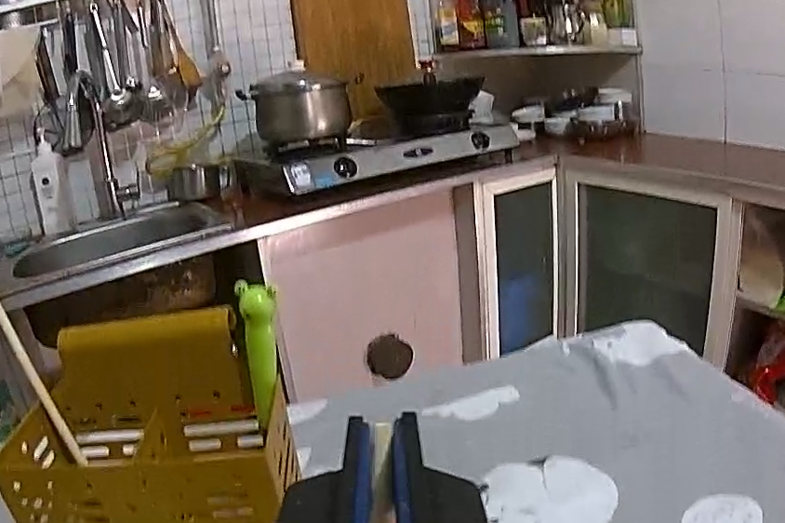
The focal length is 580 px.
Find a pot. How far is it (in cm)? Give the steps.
Position in the image: (300, 108)
Edge pixels: (256, 113), (348, 99)
Apparent size = √((348 - 256)² + (113 - 99)²) = 93 px
Actual size ≈ 23.0 cm
Distance = focal length · actual size / apparent size = 580 · 23.0 / 93 = 143.4 cm
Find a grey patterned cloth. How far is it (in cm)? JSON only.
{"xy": [610, 449], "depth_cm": 38.5}
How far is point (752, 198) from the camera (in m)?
1.095
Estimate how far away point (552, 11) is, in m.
1.748
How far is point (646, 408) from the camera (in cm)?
42.0
